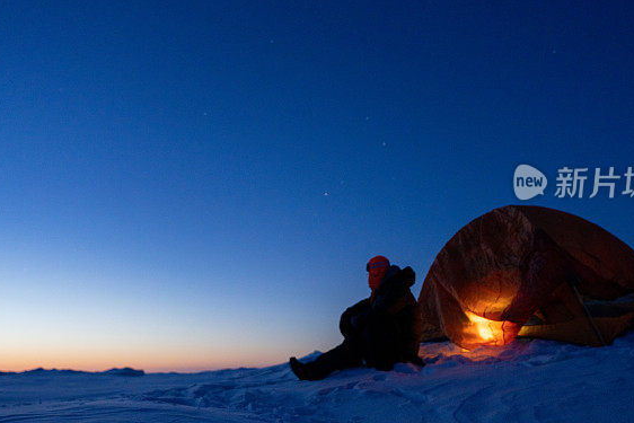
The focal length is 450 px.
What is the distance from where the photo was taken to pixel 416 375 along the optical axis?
5.16 m

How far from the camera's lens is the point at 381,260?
6.20 meters

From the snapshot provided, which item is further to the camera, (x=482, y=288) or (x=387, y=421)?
(x=482, y=288)

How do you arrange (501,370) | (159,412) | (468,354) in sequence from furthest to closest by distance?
(468,354)
(501,370)
(159,412)

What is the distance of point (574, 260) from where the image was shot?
6.43 metres

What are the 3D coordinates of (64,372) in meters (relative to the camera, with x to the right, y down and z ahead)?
(-6.74, 4.30, 12.20)

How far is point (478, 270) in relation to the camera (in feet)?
23.6

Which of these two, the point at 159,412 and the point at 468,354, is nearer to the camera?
the point at 159,412

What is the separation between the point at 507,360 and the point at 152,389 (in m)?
4.40

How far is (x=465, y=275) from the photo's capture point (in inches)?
290

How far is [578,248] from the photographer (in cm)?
651

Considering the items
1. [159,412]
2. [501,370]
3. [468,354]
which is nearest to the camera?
[159,412]

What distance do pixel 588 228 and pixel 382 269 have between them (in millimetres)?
3419

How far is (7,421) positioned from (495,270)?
627 cm

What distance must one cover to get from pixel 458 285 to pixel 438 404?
153 inches

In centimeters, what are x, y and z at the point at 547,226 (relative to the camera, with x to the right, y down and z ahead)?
(336, 21, 658)

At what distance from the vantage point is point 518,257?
670 centimetres

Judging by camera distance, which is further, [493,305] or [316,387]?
[493,305]

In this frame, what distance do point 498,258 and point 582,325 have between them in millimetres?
1379

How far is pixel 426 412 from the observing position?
142 inches

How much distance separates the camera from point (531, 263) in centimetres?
655

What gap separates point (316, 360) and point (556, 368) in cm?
287

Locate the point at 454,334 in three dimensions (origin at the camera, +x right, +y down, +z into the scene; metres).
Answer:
(2.21, 1.97, 7.38)
